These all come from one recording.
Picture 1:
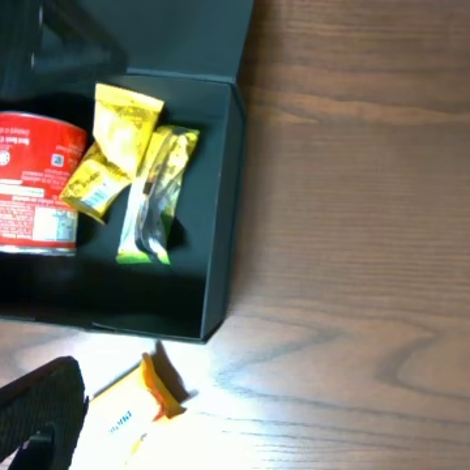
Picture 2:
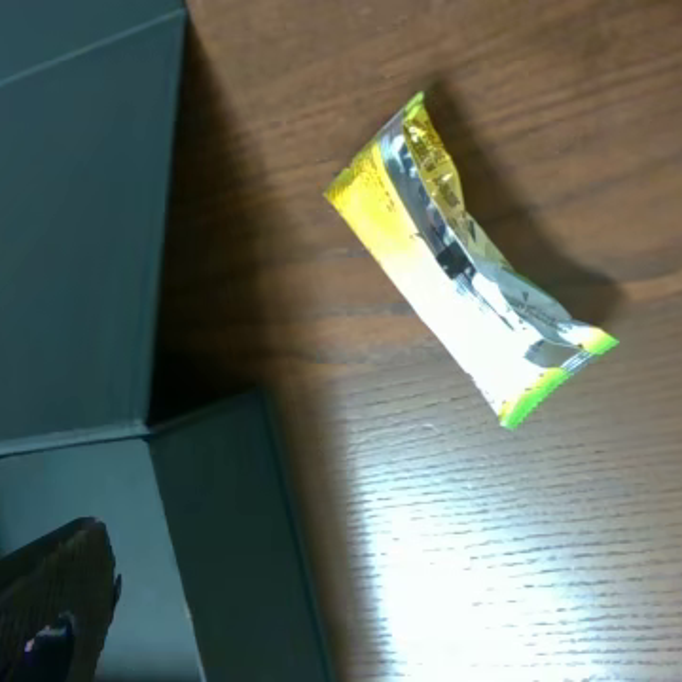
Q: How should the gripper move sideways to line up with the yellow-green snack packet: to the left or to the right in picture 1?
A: left
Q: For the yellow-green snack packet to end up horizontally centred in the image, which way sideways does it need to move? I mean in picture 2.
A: left
